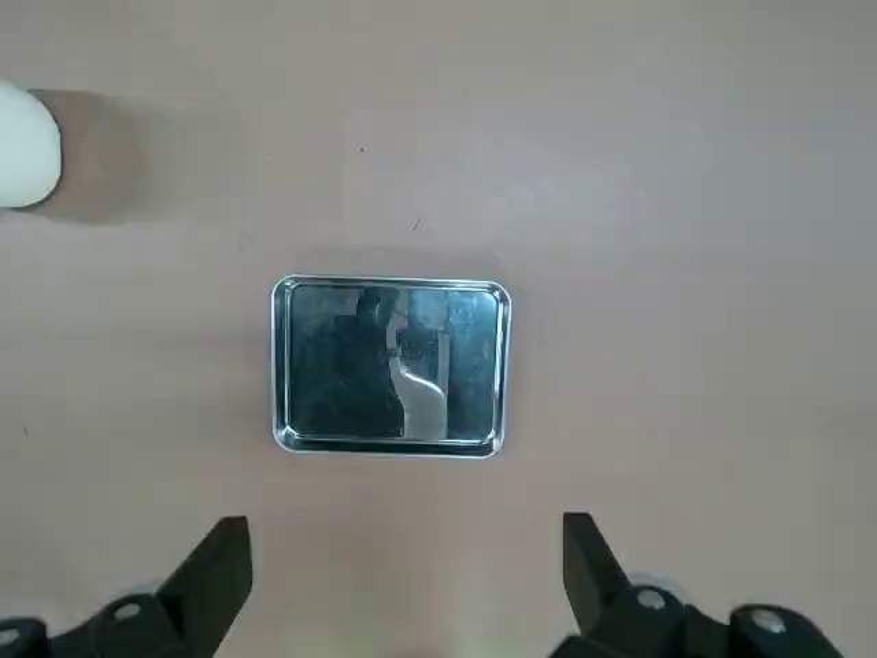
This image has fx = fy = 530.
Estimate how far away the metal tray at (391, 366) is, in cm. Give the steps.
True size ≈ 26.8 cm
Edges: (272, 362), (506, 370)
Apparent size = √((506 - 272)² + (370 - 362)²) = 234 px
Distance = focal length · true size / apparent size = 530 · 26.8 / 234 = 60.7 cm
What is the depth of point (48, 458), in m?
0.63
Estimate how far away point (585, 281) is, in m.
0.60
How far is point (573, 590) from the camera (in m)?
0.13
